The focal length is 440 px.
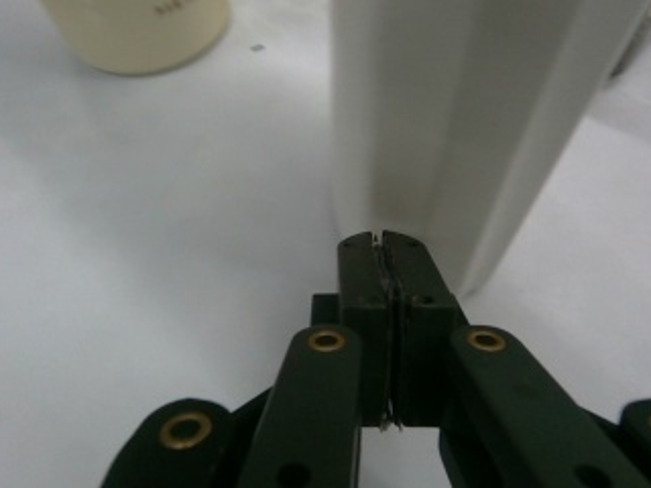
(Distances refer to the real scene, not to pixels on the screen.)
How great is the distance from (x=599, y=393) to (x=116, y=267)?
15.4cm

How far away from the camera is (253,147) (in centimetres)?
17.5

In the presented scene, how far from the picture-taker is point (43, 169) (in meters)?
0.176

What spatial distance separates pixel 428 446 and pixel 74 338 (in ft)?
0.364

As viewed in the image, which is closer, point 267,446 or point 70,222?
point 267,446

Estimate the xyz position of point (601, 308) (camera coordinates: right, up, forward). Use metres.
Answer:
(0.085, -0.020, 0.133)

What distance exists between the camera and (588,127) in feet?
0.555

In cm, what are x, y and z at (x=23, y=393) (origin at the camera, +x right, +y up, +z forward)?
(-8.9, -4.4, 13.2)

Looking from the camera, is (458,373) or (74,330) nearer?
(458,373)

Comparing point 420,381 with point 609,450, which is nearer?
point 609,450

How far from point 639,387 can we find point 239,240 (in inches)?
5.09

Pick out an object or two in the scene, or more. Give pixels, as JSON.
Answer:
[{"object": "white bottle", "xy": [462, 123]}]

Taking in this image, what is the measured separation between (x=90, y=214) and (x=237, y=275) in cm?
6.3

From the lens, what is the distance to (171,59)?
0.196 metres

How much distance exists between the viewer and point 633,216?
0.487 feet

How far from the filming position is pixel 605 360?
125 millimetres

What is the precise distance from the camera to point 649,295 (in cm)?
13.4

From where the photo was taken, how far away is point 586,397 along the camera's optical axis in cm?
12.1
